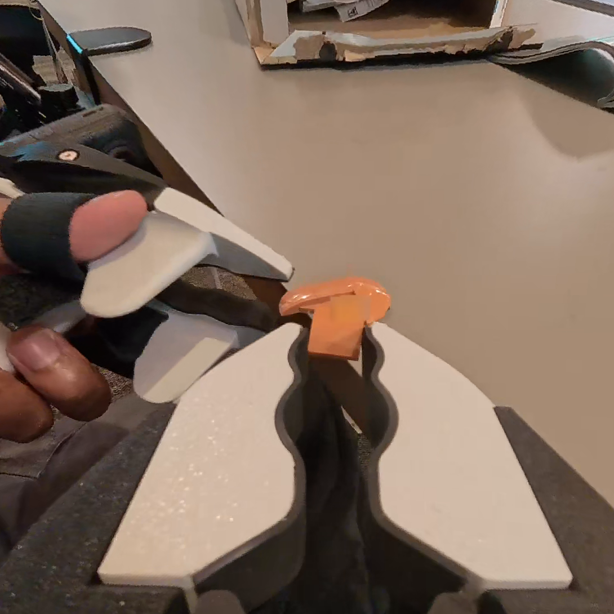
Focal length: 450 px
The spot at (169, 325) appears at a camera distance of 20.9 centimeters.
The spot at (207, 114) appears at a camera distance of 35.4 centimeters.
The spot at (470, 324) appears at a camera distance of 18.6 centimeters.
